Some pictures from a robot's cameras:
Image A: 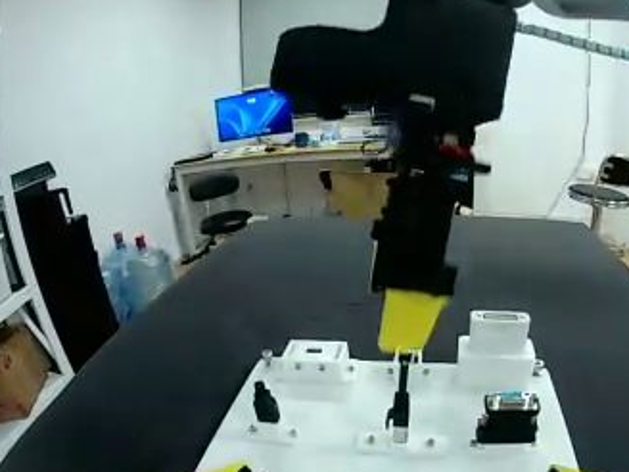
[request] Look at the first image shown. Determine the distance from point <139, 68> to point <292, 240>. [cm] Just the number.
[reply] 228.0
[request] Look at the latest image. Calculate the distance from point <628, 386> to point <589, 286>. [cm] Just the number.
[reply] 21.3
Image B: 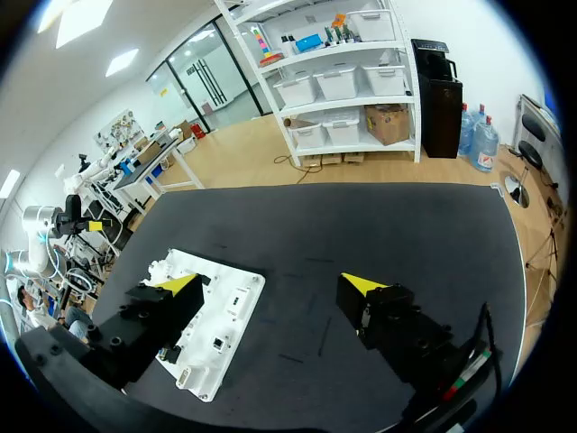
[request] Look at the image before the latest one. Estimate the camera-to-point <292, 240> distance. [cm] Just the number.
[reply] 71.1
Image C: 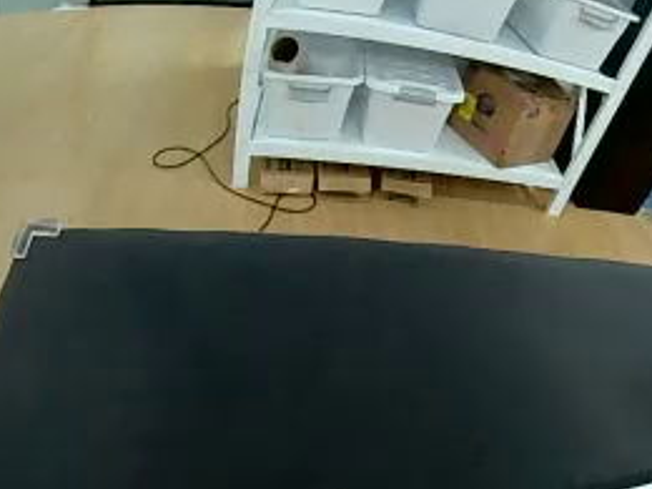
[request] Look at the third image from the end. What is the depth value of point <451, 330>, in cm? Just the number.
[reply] 37.1
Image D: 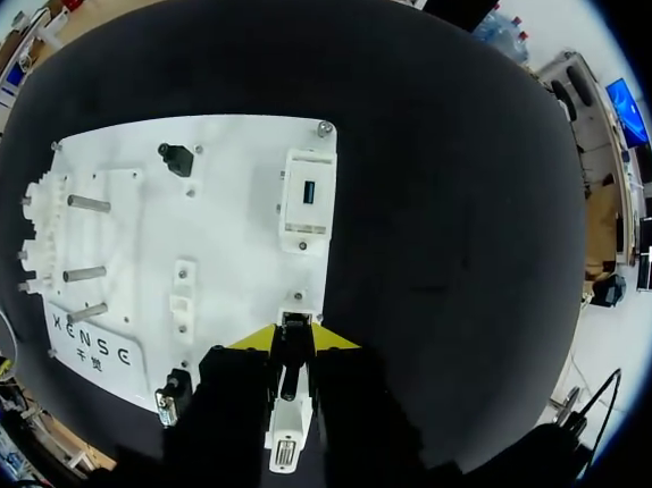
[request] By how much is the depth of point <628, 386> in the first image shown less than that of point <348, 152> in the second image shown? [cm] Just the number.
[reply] 124.5
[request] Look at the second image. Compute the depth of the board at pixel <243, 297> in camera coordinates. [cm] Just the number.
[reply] 26.7
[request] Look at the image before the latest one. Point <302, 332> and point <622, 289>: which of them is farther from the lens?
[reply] point <622, 289>
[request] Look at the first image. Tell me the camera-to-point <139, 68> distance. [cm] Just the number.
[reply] 232.3
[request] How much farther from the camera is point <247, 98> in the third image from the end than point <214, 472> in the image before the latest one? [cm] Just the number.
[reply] 261.4
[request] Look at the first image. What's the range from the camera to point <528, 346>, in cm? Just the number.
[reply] 27.1
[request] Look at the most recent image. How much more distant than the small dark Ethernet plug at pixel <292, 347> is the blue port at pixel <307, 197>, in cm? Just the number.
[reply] 3.4
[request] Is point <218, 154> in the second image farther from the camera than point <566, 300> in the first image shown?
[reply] Yes.
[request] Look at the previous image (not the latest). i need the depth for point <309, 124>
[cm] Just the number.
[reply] 157.8
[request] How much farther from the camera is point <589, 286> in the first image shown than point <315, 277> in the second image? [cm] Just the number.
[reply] 15.2
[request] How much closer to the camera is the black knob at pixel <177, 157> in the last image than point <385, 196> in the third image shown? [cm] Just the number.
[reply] 157.0
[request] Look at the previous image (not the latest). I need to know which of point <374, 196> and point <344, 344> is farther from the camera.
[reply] point <374, 196>
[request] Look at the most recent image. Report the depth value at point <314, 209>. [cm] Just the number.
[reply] 13.1
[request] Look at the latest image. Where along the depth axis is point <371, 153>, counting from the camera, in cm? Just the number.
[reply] 16.2
